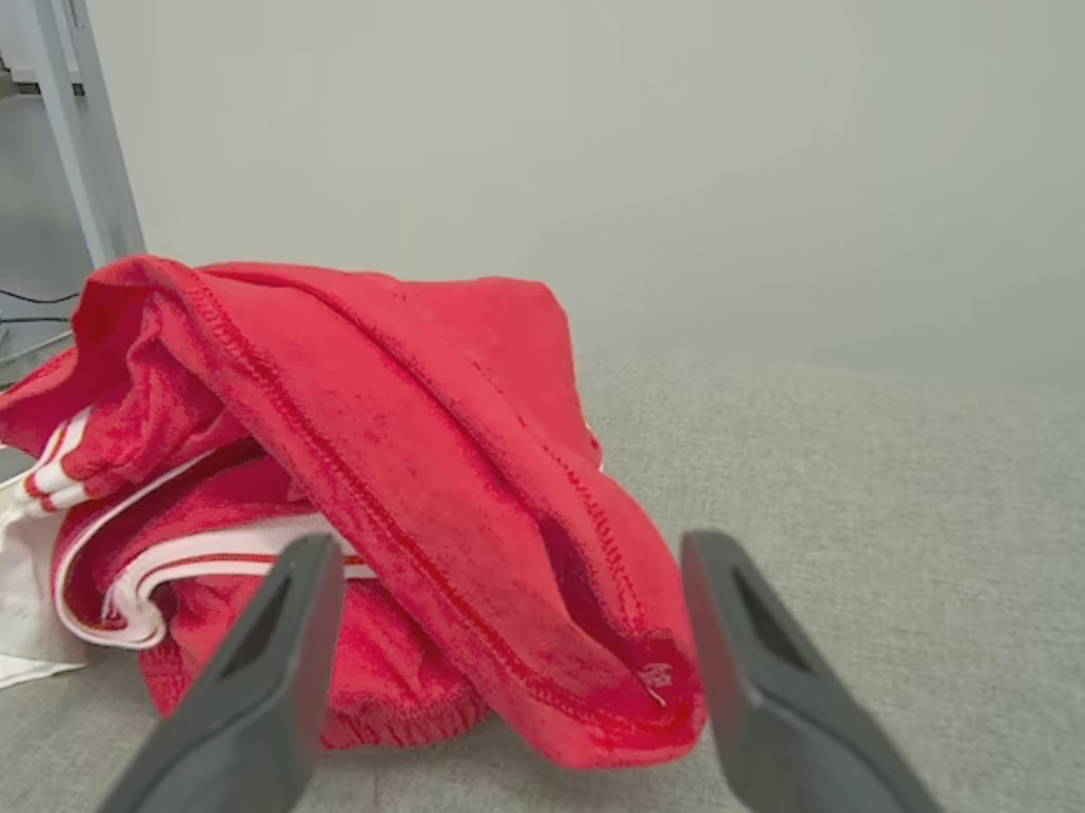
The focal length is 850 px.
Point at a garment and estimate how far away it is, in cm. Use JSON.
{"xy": [274, 403], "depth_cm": 20.4}
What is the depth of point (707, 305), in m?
0.759
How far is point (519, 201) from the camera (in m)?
0.756
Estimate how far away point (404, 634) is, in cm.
20.9
